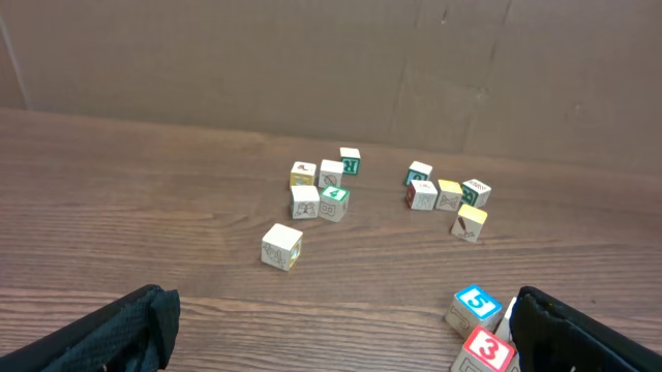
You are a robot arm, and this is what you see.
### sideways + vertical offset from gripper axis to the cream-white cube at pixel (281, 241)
Left 0.047 metres / down 0.115 metres.

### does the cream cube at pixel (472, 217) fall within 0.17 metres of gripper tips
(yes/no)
No.

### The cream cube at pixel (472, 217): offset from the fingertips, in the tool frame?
Right 0.167 metres / down 0.136 metres / forward 0.272 metres.

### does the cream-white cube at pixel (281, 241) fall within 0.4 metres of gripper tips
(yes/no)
Yes.

